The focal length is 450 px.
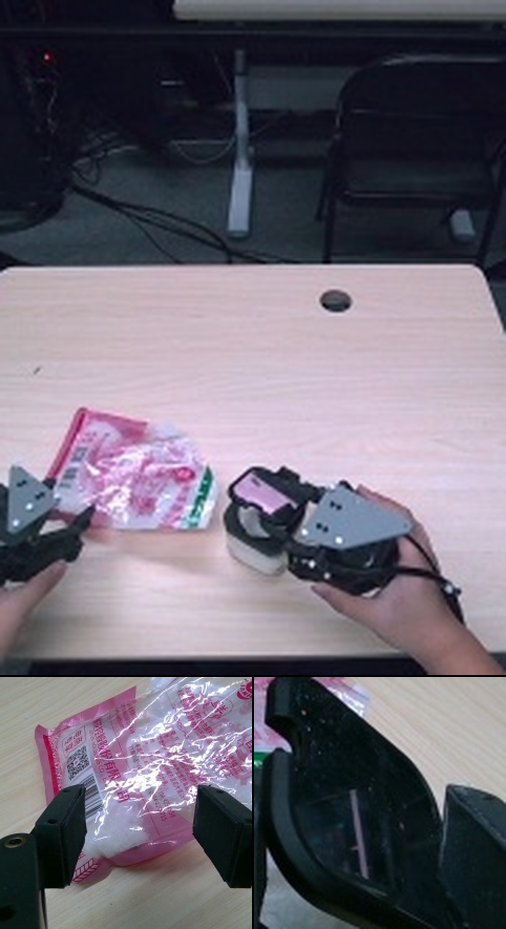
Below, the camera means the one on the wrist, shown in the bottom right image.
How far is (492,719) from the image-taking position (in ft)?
1.353

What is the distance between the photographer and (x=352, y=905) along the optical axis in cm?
9.8

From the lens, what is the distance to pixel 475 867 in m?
0.089

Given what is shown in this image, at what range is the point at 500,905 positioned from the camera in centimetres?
8.0

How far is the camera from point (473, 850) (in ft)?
0.298

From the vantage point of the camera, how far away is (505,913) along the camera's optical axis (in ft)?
0.261

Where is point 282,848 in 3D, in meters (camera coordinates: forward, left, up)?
(0.091, 0.020, -0.009)

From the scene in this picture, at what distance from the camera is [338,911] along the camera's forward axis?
0.318 feet

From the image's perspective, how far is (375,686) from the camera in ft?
1.259

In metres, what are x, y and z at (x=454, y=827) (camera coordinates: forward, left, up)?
(0.099, -0.015, -0.005)

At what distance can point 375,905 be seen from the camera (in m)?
0.111
